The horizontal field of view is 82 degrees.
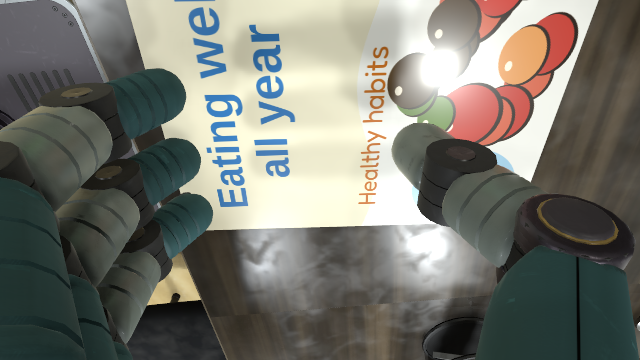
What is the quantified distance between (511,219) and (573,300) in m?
0.042

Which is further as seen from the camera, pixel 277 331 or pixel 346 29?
pixel 277 331

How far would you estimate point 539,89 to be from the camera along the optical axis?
241mm

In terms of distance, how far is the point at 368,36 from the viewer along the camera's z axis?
0.220 metres

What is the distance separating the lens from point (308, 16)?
212 millimetres

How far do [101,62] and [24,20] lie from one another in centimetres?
60.4

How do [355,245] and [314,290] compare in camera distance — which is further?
[314,290]

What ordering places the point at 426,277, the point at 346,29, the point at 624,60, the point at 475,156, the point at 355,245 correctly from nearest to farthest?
the point at 475,156 < the point at 346,29 < the point at 624,60 < the point at 355,245 < the point at 426,277

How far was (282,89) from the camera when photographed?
23.7 cm

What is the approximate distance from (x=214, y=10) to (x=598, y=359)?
0.734 feet

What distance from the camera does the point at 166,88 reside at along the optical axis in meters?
0.165

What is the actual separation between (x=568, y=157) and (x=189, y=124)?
28.0cm

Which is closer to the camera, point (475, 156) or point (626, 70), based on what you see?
point (475, 156)

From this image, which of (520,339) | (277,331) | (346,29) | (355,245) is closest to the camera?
(520,339)

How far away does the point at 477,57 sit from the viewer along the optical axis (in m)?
0.228

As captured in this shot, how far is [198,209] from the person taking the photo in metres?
0.207

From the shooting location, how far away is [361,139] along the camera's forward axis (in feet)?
0.848

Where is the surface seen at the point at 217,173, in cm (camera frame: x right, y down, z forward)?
(-7.6, -0.5, 27.2)

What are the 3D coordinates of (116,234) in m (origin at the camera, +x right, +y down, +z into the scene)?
(-0.081, 0.022, 0.146)

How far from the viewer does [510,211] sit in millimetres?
136

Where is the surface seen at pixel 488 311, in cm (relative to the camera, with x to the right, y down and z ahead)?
(5.2, 4.0, 11.3)

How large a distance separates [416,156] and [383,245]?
16.3 cm

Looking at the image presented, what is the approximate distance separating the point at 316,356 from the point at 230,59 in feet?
1.135
